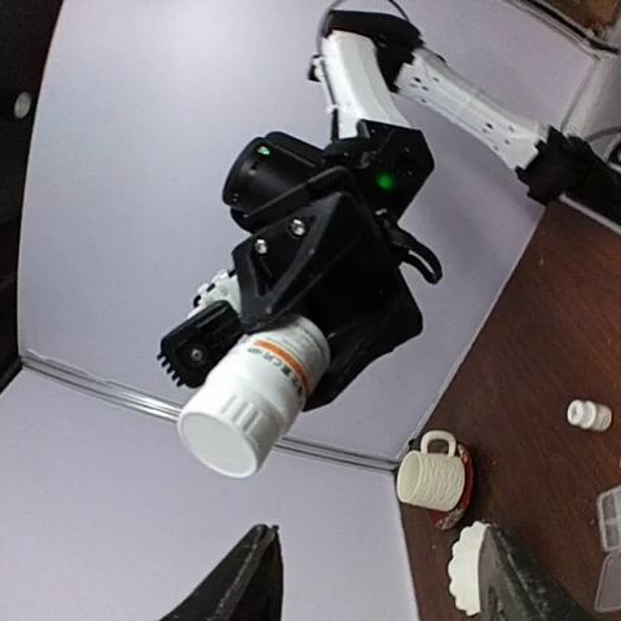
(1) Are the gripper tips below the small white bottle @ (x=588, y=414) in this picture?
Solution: Yes.
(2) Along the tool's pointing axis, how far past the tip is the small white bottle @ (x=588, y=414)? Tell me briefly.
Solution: Around 29.9 centimeters to go.
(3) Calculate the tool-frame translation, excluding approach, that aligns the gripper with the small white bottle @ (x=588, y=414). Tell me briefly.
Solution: It's 23.2 centimeters right and 18.7 centimeters down.
